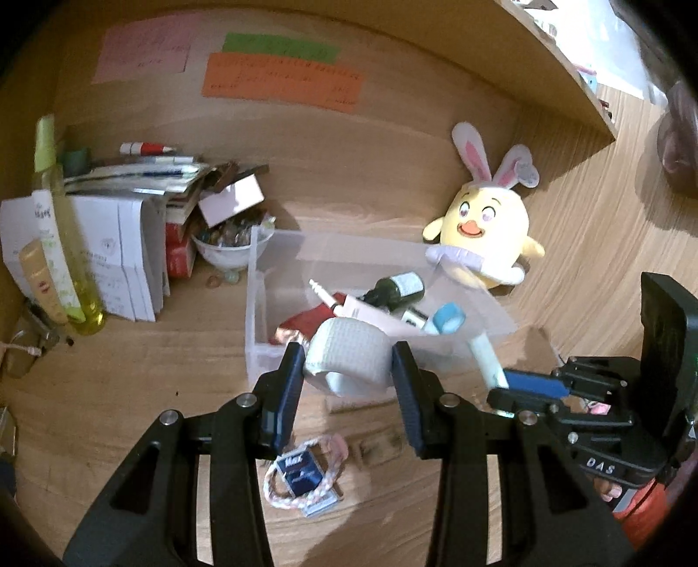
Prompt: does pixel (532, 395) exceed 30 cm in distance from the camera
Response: no

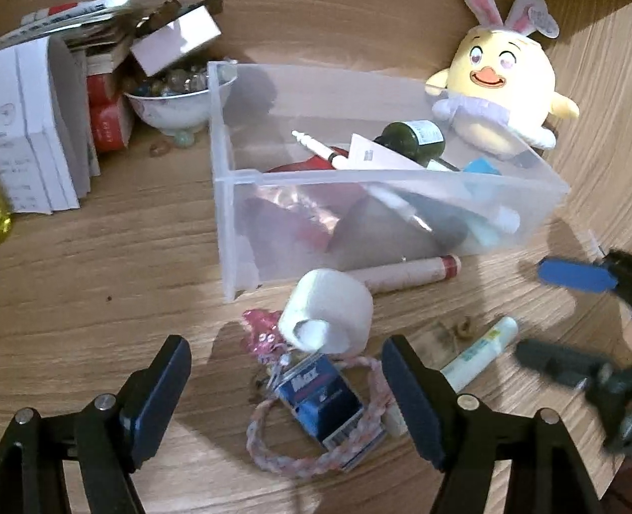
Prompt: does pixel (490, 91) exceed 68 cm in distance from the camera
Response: no

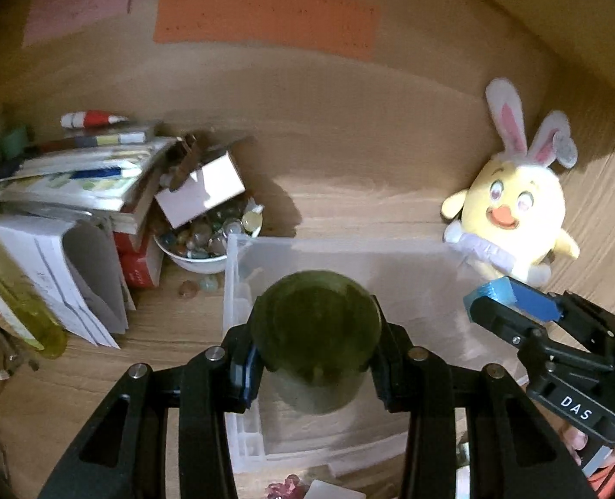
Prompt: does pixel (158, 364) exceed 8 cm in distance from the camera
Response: yes

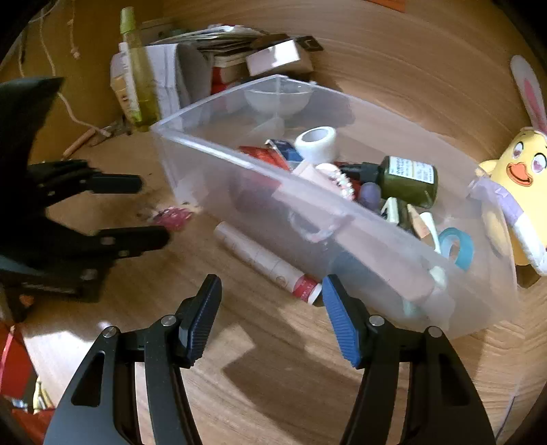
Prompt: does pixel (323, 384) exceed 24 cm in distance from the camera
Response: no

